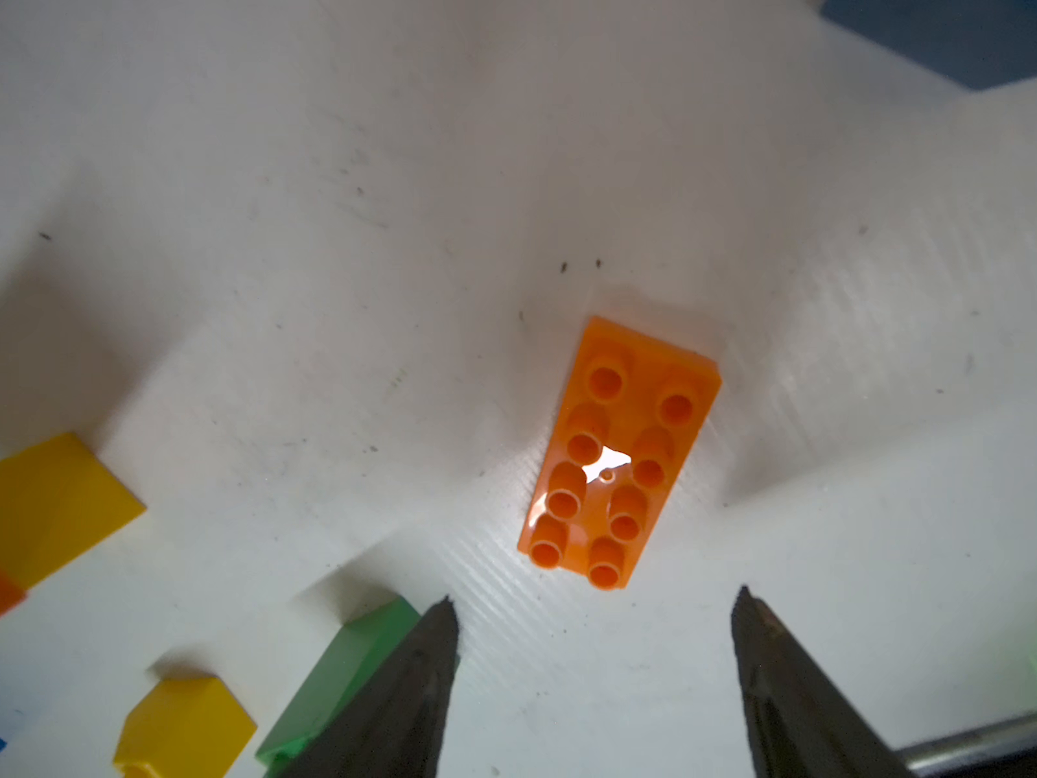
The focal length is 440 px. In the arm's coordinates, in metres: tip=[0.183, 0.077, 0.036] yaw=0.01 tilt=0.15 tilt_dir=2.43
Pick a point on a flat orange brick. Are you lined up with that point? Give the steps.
Flat orange brick: at (621, 451)
Where the gripper would land: (597, 549)
Gap right in the picture ≈ 0.005 m
Gap up in the picture ≈ 0.028 m
Picture right, in the arm's axes = (cos(yaw), sin(yaw)) = (cos(0.01), sin(0.01)) = (1.000, 0.010)
Picture up, in the arm's axes = (-sin(yaw), cos(yaw)) = (-0.010, 1.000)
Move = gap right × picture right + gap up × picture up = 0.005 × (1.000, 0.010) + 0.028 × (-0.010, 1.000) = (0.005, 0.028) m
Goal = tip + move = (0.183, 0.077) + (0.005, 0.028) = (0.188, 0.105) m
Distance to move = √(0.005² + 0.028²) = 0.028 m
Lined up (within 0.02 m)? 0.028 ≥ 0.02, so no
